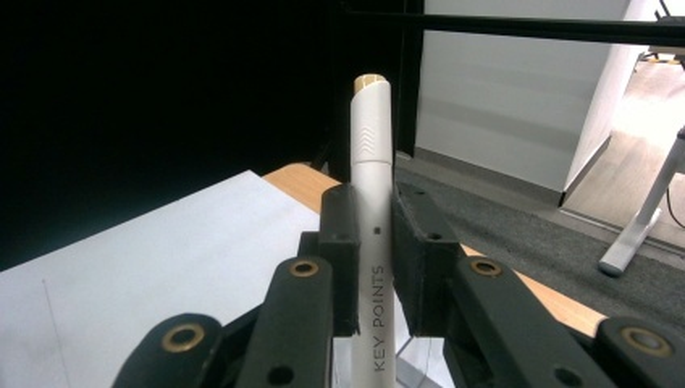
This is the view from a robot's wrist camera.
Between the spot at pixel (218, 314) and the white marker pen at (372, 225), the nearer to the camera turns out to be the white marker pen at (372, 225).
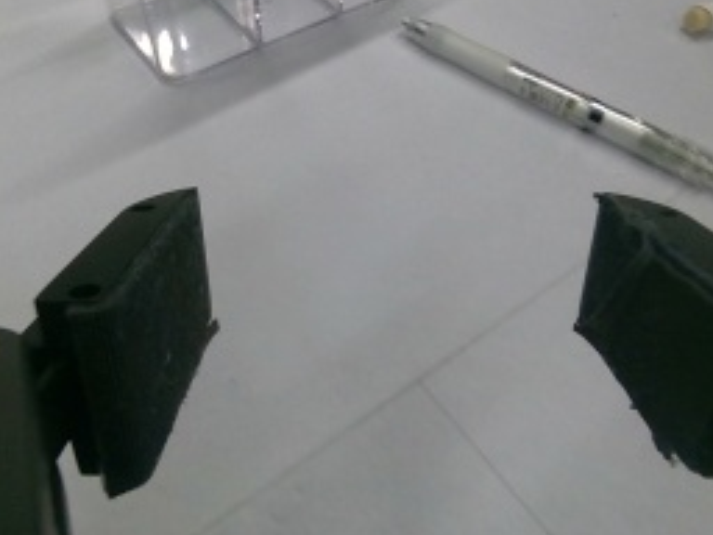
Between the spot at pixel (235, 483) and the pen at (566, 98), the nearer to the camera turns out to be the spot at pixel (235, 483).
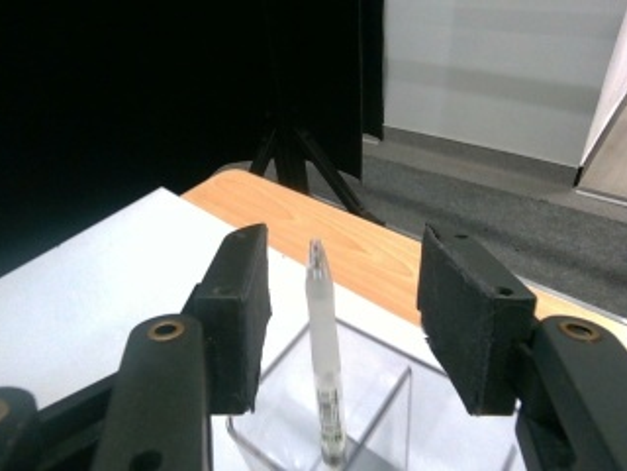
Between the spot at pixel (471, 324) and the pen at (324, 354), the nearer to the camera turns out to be the spot at pixel (471, 324).
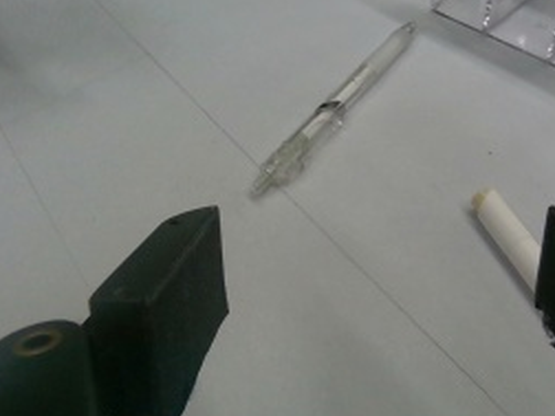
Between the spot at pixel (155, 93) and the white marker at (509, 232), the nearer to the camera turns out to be the white marker at (509, 232).
